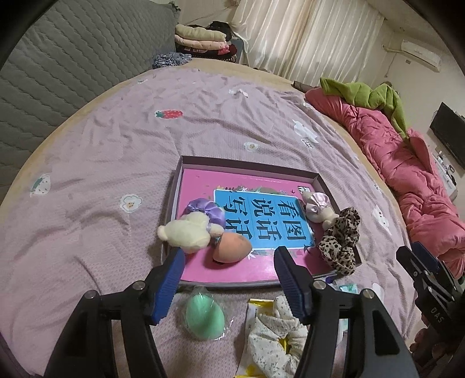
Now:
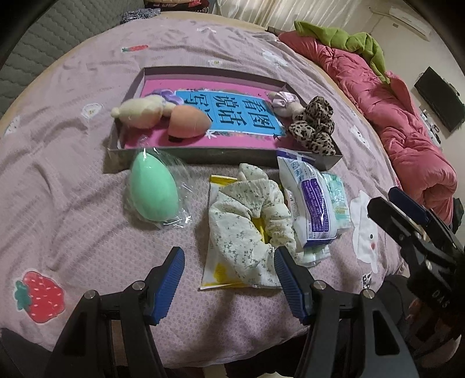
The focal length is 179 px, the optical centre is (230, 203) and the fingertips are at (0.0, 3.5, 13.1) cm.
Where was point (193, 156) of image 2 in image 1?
[237, 288]
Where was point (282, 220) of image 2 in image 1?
[301, 339]
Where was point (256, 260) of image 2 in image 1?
[278, 367]
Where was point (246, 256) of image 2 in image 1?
[272, 366]
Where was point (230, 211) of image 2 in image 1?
[265, 337]
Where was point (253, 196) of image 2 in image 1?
[283, 329]
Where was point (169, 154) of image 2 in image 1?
[218, 288]
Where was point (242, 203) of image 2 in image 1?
[274, 332]
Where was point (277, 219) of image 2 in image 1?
[297, 338]
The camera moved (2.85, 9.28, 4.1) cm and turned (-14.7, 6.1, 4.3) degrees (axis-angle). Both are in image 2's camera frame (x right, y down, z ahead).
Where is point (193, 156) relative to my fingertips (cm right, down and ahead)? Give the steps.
Match in image 1: (237, 288)
Lens distortion: too large to triangulate
Estimated depth ≈ 16.8 cm
Right of the camera ≈ -3.6 cm
Down from the camera ≈ -4.6 cm
Offset = (right, down, depth) − fingertips = (-3.6, -4.6, 16.8) − (0.0, 3.5, 13.1) = (-3.6, -8.1, 3.7) cm
If I closed now, would that point be between the fingertips? no
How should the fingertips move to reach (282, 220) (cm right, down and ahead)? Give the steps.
Match in image 1: (301, 339)
Lens distortion: too large to triangulate
Estimated depth ≈ 15.3 cm
Right of the camera ≈ 4.6 cm
Down from the camera ≈ 1.5 cm
Offset = (right, down, depth) − fingertips = (4.6, 1.5, 15.3) − (0.0, 3.5, 13.1) = (4.6, -2.0, 2.2) cm
If I closed now, would that point be between the fingertips? no
